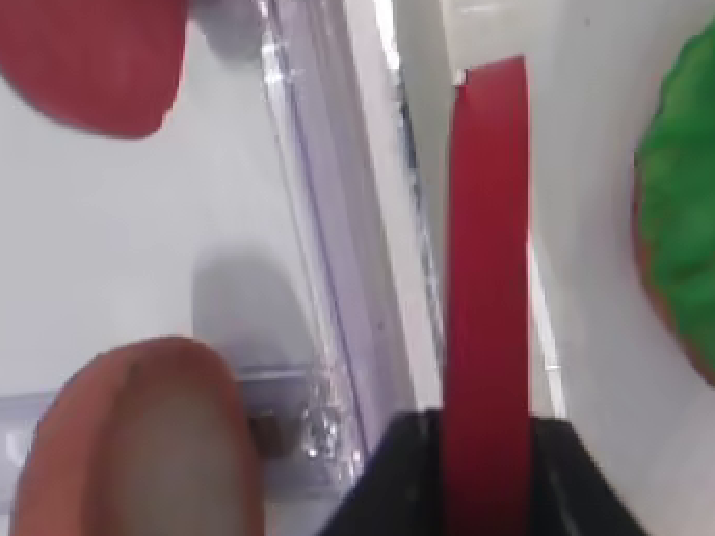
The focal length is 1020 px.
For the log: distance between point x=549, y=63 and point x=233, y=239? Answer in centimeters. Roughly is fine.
~9 cm
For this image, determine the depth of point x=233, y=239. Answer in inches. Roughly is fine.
~10 in
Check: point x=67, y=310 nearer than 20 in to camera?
yep
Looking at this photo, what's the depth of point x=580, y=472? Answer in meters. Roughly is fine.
~0.10 m
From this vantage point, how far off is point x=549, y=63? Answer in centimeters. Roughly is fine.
~23 cm
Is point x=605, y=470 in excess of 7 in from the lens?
yep
